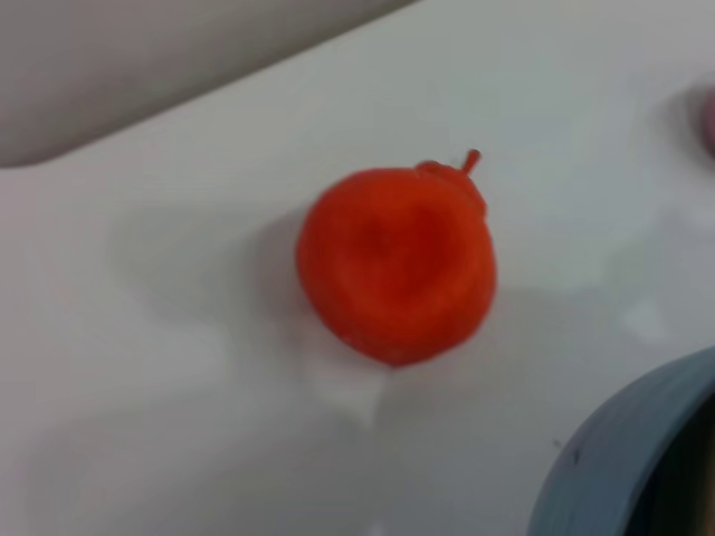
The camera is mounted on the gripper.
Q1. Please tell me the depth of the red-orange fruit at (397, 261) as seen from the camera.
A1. 0.264 m

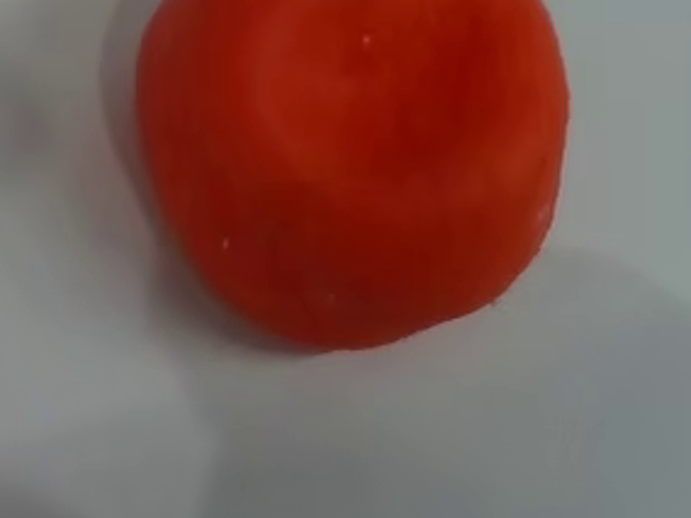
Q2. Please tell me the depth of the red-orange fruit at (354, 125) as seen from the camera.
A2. 0.257 m

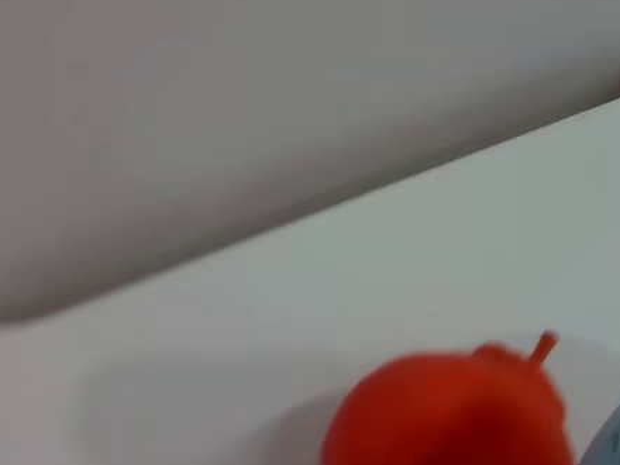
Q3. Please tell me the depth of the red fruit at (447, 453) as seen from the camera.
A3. 0.267 m

